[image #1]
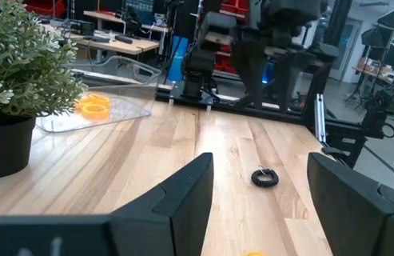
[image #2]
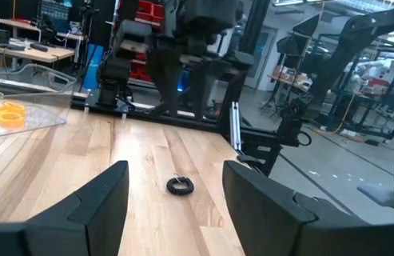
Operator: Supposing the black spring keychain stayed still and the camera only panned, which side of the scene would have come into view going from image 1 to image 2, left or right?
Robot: right
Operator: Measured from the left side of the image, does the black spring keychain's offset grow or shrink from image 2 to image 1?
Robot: grow
